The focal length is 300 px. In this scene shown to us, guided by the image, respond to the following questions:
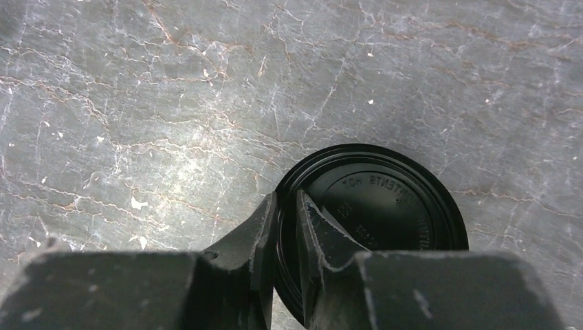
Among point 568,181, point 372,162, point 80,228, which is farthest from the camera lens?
point 80,228

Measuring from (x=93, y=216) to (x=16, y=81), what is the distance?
0.096m

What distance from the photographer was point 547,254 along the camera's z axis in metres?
0.171

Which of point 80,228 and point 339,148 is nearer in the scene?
point 339,148

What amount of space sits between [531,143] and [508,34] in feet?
0.202

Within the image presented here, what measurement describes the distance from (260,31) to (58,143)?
0.144m

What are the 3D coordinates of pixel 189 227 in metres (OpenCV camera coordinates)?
(-0.063, 0.039, 0.185)

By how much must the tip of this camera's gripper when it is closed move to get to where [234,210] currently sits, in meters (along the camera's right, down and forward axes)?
(-0.033, 0.010, 0.032)

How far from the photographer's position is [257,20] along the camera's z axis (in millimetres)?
169

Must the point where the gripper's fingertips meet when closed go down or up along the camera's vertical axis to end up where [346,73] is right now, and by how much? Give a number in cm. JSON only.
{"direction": "up", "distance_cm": 6.9}

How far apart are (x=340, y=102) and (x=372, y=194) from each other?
0.057m

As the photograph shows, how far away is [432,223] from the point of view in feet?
0.465

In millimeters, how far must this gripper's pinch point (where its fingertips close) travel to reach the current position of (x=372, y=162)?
46

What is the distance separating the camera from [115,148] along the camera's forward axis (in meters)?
0.183

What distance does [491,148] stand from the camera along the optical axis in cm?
16.7

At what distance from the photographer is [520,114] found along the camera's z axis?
164 mm

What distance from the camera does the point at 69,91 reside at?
18.2 cm

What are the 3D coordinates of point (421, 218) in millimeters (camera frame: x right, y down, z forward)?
(63, 25, 142)

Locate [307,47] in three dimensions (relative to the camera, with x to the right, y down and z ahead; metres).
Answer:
(0.010, -0.067, 0.168)

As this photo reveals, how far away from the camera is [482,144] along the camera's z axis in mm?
167

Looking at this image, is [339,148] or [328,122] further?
[328,122]

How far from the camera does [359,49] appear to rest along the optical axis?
16.6 centimetres

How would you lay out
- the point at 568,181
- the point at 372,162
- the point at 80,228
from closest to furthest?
the point at 372,162
the point at 568,181
the point at 80,228

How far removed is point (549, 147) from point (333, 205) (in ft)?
0.421

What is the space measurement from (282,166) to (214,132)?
0.151 feet

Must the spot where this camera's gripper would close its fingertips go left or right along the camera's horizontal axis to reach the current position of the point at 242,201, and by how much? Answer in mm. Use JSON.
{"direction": "left", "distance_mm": 27}
